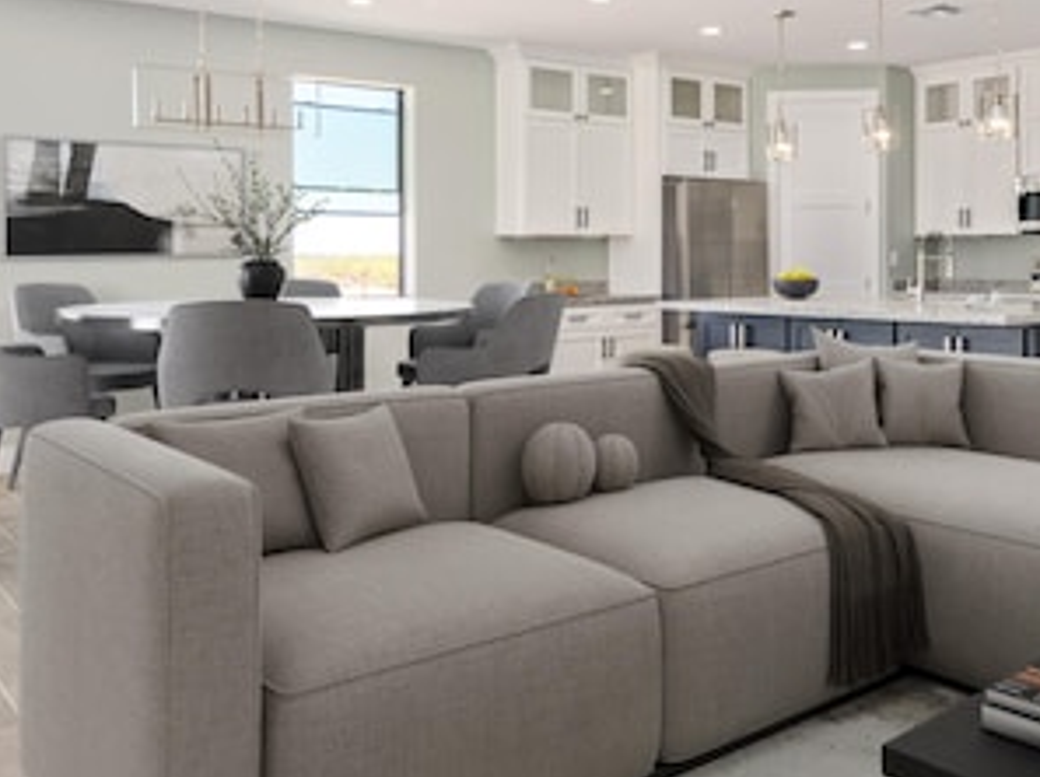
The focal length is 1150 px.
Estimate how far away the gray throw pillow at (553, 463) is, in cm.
297.3
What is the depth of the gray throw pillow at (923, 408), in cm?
377.9
